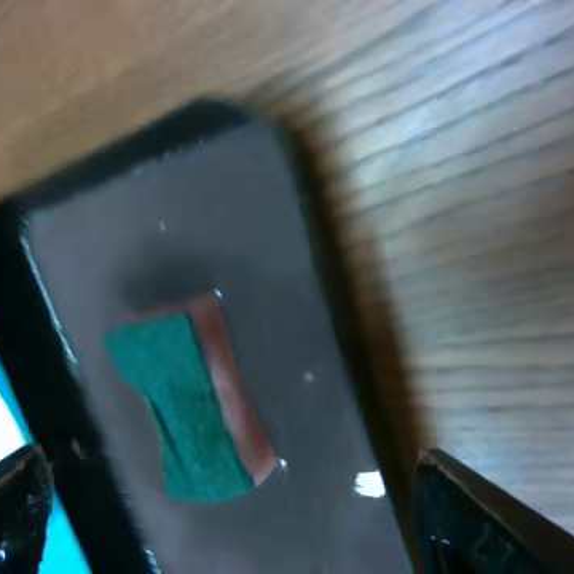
Figure out the distance from the fingertips to the green sponge seen at (153, 348).
A. 10.8 inches
B. 5.7 inches
B
